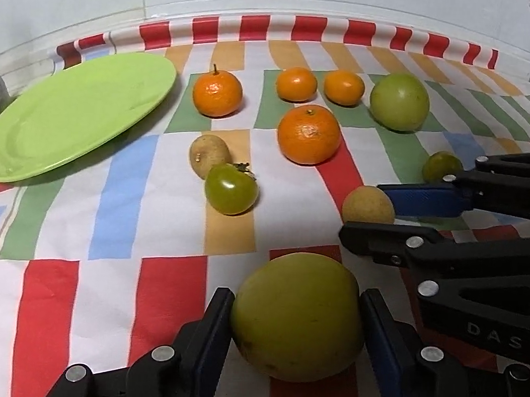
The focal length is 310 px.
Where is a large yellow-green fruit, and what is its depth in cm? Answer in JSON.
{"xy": [296, 325], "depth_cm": 9.1}
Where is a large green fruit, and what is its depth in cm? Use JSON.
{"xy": [399, 98], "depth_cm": 21.8}
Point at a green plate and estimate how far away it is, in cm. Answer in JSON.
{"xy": [72, 111], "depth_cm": 23.1}
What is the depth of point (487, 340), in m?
0.077
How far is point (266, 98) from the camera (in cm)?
26.0
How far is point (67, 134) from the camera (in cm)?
20.8
